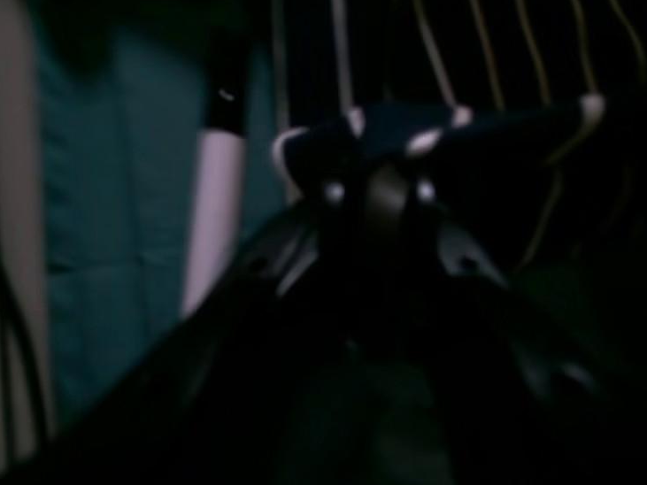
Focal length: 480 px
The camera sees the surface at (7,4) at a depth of 7.4 in.
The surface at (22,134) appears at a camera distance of 7.2 in.
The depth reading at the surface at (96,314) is 6.8 in.
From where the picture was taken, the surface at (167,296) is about 6.9 in away.
